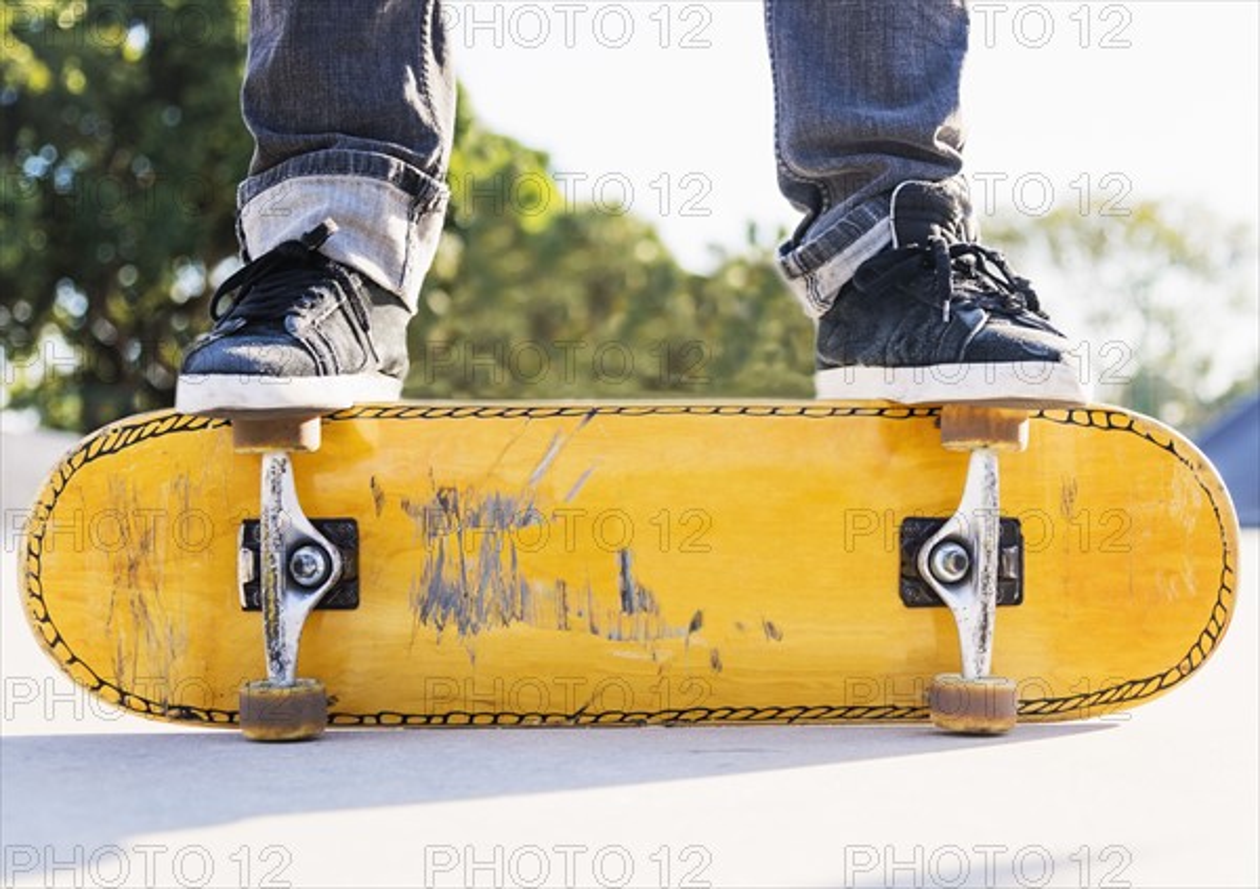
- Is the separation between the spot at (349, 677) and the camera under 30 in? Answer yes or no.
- no
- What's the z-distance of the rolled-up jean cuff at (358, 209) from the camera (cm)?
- 151.7 cm
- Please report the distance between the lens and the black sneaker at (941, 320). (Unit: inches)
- 56.7 in
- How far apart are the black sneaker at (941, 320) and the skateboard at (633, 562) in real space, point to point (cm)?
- 25.4 cm
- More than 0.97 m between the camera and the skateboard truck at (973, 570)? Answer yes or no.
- yes
